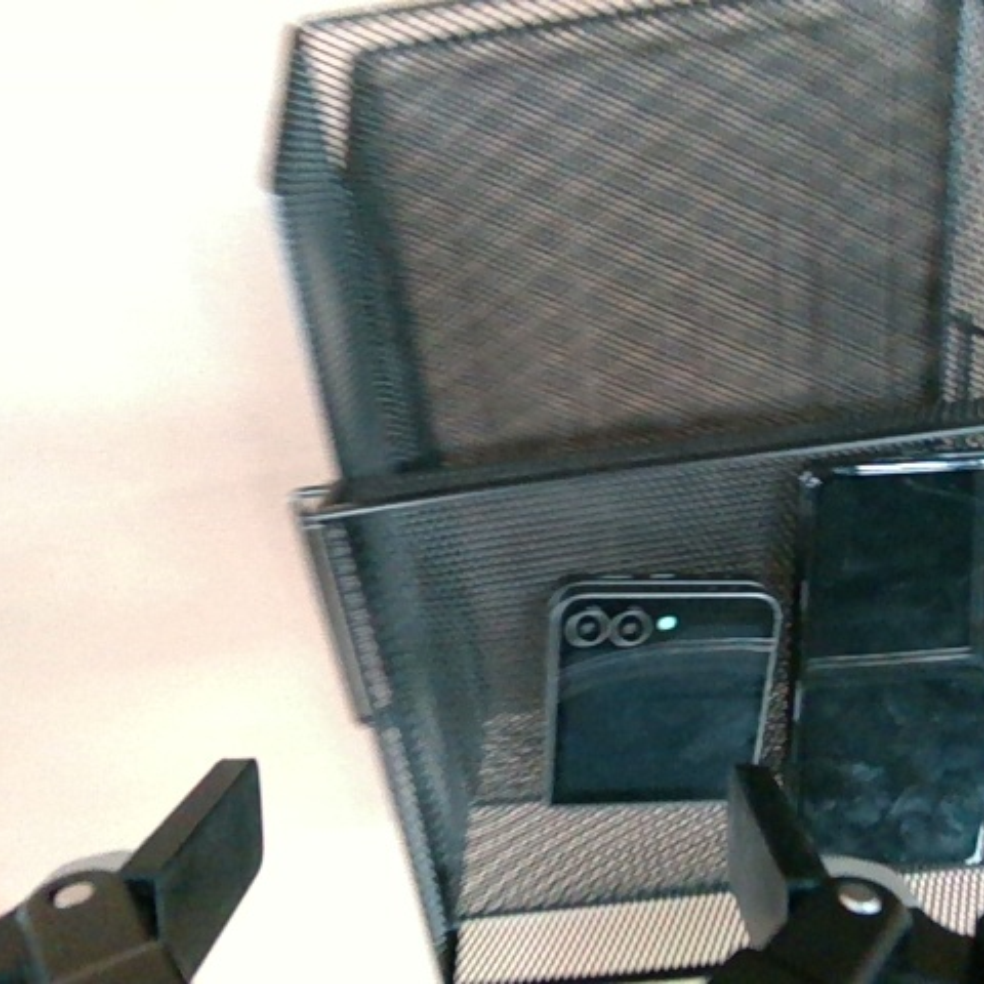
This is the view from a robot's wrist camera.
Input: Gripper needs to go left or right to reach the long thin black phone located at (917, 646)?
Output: right
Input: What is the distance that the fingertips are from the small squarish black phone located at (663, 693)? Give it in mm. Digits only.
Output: 105
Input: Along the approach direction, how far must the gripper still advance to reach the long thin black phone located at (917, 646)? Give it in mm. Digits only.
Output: 94
